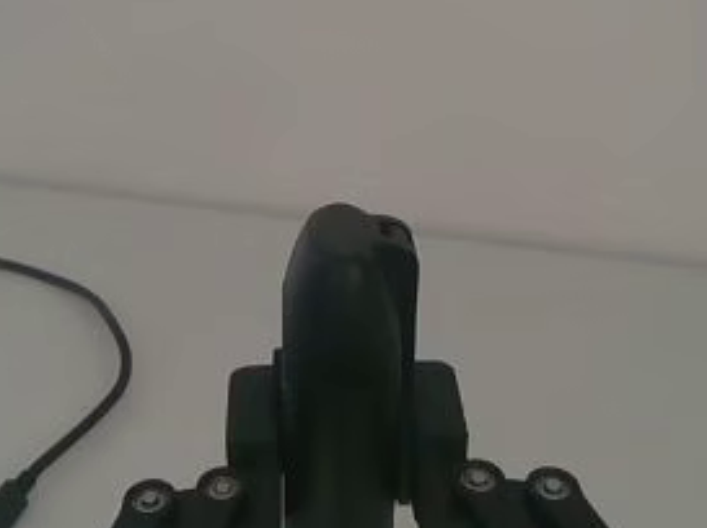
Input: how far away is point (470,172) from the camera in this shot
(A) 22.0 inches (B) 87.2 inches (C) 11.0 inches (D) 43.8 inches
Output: (A) 22.0 inches
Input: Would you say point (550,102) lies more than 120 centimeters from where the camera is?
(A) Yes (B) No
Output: (B) No
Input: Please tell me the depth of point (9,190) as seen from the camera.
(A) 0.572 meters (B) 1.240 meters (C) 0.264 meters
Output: (A) 0.572 meters
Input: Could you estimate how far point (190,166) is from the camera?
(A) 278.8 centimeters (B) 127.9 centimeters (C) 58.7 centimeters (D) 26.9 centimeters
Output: (C) 58.7 centimeters
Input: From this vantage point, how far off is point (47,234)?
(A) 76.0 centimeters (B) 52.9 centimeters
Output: (B) 52.9 centimeters
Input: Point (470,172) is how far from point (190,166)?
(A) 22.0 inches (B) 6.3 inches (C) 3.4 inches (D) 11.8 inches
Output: (B) 6.3 inches
